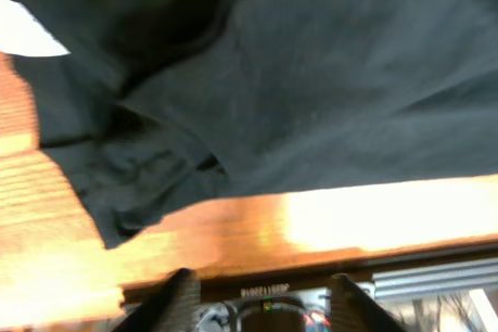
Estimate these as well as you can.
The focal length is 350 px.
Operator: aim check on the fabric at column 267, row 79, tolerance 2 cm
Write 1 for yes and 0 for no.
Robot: 0
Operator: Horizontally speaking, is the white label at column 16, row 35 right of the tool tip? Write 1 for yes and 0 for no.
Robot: 0
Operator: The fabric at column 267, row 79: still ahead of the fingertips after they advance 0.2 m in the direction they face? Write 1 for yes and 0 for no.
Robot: 0
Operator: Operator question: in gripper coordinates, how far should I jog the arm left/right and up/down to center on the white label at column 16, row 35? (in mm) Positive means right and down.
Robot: -124, -53
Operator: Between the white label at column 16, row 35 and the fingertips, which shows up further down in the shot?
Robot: the fingertips
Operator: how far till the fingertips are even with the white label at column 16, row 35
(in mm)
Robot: 114
